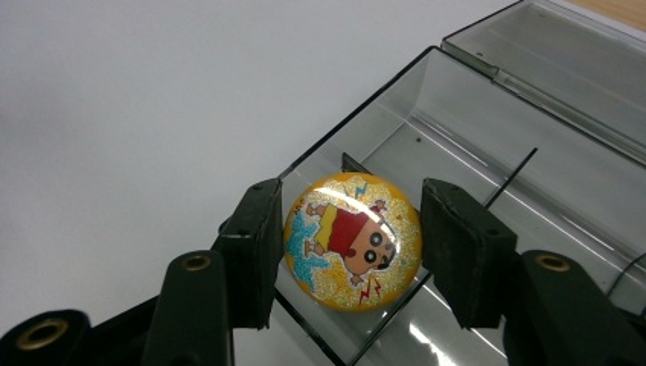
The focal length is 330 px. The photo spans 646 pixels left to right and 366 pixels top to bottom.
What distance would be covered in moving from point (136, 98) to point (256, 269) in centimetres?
18.4

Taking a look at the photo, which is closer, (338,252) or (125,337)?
(125,337)

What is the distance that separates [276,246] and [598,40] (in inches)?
9.41

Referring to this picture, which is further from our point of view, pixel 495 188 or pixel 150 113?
pixel 150 113

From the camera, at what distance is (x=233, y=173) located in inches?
6.95

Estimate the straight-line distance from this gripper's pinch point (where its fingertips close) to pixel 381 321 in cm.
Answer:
5.8

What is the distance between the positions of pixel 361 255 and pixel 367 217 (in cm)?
1.1

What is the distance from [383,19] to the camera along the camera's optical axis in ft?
0.747

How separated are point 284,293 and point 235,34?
0.180 m

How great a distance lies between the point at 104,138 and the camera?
193 millimetres

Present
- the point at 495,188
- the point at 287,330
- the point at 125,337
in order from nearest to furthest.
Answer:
the point at 125,337 < the point at 287,330 < the point at 495,188

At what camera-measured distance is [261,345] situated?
0.137m

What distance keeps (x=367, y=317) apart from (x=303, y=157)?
2.82 inches

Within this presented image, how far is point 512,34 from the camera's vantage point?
0.675 ft

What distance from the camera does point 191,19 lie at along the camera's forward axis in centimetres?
24.0

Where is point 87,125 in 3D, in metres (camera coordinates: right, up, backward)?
(-0.142, 0.034, -0.199)

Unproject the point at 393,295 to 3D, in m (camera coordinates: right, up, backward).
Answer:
(0.019, -0.030, -0.089)

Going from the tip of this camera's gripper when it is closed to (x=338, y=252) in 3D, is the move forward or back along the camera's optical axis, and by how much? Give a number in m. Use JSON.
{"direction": "back", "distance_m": 0.022}

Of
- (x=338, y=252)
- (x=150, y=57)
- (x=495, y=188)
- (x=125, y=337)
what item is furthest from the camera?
(x=150, y=57)

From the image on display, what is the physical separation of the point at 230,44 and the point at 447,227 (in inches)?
7.90

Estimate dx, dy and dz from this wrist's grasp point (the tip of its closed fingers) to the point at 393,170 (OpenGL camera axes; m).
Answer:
(0.028, 0.013, -0.057)

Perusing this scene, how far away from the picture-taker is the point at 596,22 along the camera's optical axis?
208 mm

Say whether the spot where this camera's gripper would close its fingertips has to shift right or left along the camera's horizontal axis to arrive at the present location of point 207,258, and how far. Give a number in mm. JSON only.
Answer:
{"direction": "left", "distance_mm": 33}

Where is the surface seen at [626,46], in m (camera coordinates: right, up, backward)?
(0.184, 0.082, -0.200)

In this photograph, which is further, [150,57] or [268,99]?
[150,57]

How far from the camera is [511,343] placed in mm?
67

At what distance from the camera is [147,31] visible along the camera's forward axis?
0.777ft
